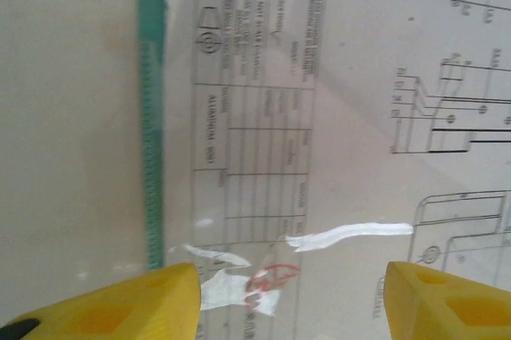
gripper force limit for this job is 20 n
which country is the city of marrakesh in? marrakesh is in morocco.
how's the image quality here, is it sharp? it's a bit soft and grainy, so most of the small text is hard to read.
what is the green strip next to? it's next to the left side of the sheet with the technical drawing.
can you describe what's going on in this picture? a technical drawing with line diagrams and a table of text fills most of the view, turned sideways. there's a green strip running along its left side and some bright white streaks near the bottom. two yellow gripper fingers poke in from the bottom edge.
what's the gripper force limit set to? 20 n
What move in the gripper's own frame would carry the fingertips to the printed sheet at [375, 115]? Looks like 30 mm to the right, 29 mm up and 49 mm forward.
